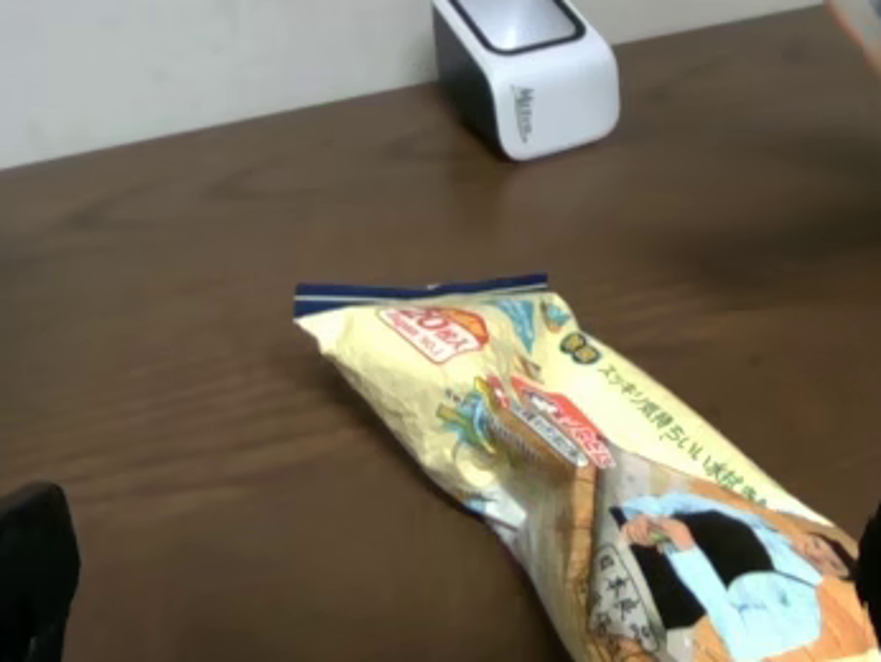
How far does the TCP still need to travel forward to reach the level of the packet at pixel (691, 569)? Roughly is fine.
Answer:
Roughly 0.08m.
For the fingers to point straight at the packet at pixel (691, 569), how much horizontal and vertical travel is needed? Roughly is fine.
Answer:
Right by 0.06m, down by 0.09m.
